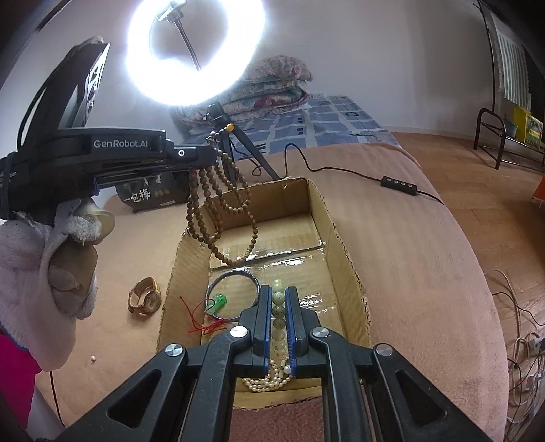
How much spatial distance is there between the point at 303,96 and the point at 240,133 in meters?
0.789

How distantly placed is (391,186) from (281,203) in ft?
0.666

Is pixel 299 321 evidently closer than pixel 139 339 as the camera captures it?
Yes

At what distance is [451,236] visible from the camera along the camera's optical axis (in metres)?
0.229

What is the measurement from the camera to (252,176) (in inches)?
18.28

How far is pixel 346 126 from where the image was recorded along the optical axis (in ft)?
2.124

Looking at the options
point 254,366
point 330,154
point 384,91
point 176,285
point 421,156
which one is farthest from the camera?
point 384,91

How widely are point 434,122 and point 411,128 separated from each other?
240 mm

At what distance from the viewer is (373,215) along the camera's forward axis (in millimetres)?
292

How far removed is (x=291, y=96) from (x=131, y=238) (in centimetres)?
96.5

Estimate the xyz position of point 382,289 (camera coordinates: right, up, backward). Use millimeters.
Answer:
(121, -60, -208)

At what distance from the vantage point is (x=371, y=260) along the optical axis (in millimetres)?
240

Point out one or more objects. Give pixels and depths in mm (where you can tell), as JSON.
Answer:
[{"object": "pearl strand", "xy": [269, 383]}, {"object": "gold wristwatch", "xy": [144, 300], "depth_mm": 242}, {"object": "necklace", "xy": [217, 218]}, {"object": "red string", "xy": [200, 326]}, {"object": "pale green bead bracelet", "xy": [279, 312]}, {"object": "open cardboard box", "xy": [344, 257], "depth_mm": 182}]

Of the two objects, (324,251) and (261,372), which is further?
(324,251)

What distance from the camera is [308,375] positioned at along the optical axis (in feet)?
0.210

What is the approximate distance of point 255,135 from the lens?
0.749 m

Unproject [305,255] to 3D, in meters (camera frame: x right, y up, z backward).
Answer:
(0.039, -0.024, -0.261)

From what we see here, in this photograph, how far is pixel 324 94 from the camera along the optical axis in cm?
122.6
